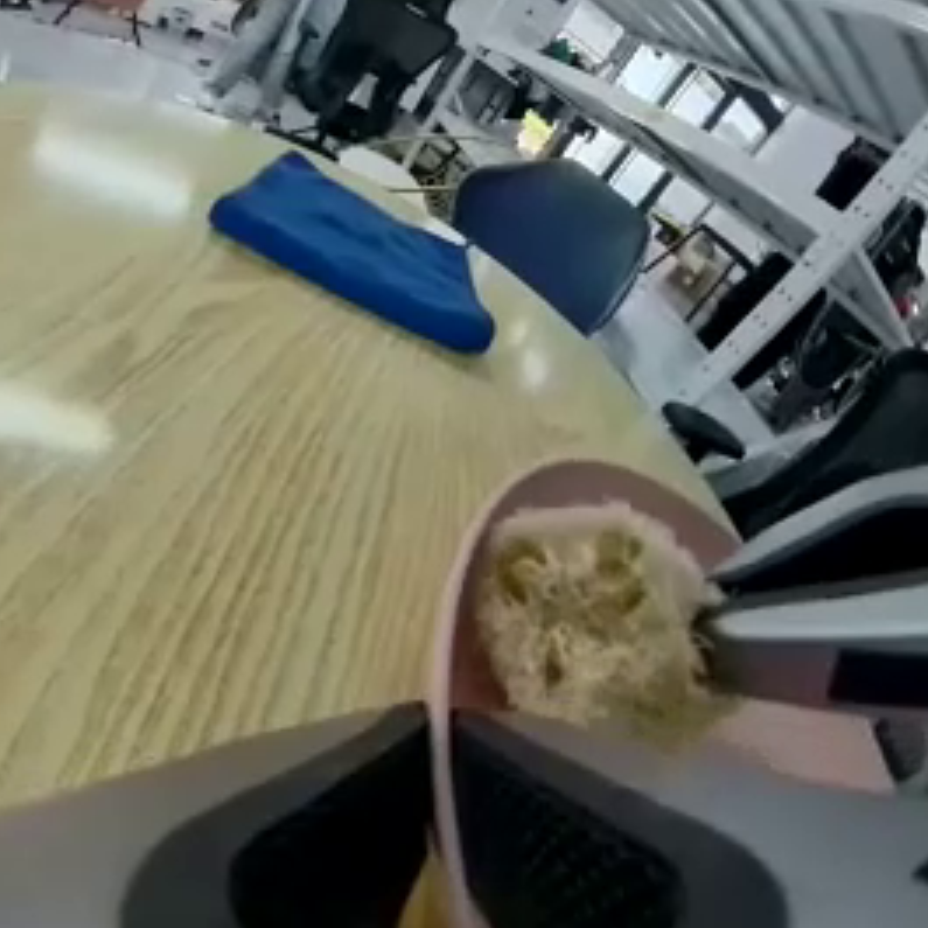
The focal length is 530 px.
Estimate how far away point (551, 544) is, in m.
0.141
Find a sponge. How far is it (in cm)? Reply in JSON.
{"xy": [586, 597], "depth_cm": 13.1}
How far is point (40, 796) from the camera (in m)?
0.075
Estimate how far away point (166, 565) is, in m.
0.122
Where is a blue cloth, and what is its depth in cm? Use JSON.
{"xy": [288, 211], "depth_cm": 26.6}
